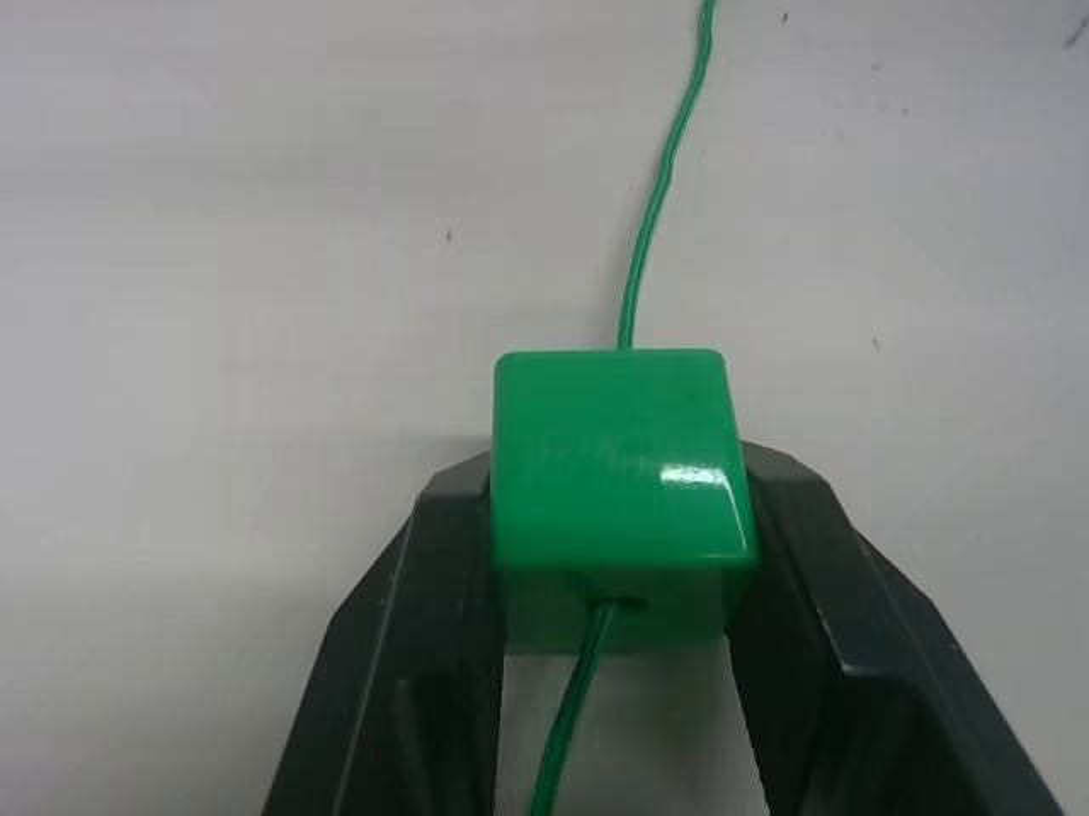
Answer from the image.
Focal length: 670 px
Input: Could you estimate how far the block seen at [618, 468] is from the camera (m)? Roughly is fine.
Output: Around 0.07 m
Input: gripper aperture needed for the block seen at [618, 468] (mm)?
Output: Around 28 mm
